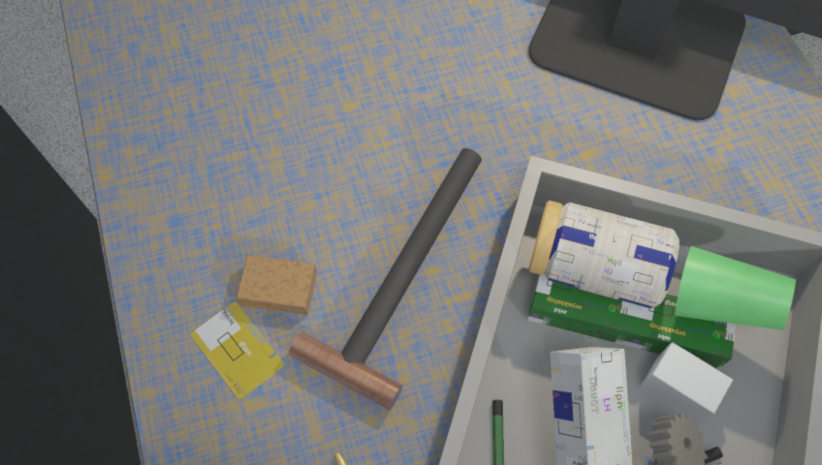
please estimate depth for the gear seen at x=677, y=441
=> About 67.2 centimeters.
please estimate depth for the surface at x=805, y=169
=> About 87.0 centimeters.
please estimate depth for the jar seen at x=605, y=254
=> About 71.2 centimeters.
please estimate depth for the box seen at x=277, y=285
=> About 79.7 centimeters.
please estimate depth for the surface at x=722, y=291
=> About 70.2 centimeters.
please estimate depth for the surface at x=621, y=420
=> About 65.1 centimeters.
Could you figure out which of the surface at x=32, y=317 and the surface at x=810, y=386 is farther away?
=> The surface at x=32, y=317.
